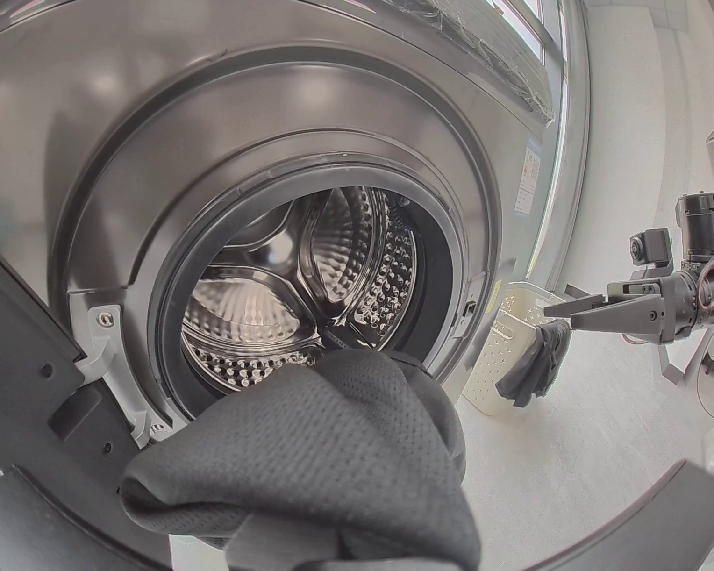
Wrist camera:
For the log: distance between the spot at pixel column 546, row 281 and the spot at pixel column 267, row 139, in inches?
87.1 inches

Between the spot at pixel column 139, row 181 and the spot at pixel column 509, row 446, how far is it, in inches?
35.9 inches

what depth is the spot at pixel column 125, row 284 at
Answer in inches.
4.3 inches

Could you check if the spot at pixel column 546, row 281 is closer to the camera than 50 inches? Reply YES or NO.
NO

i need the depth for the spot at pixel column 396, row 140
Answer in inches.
6.5 inches

